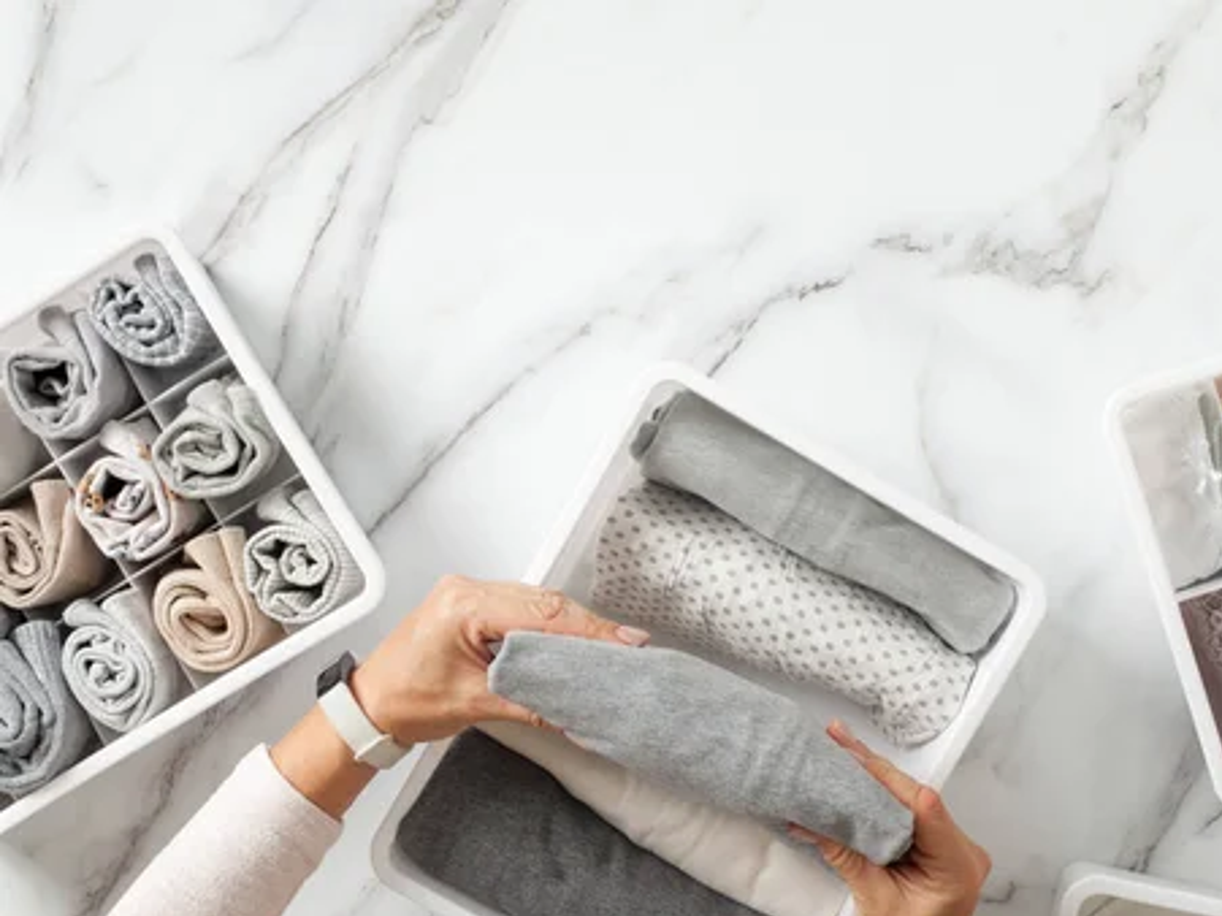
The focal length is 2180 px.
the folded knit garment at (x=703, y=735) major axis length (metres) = 0.22
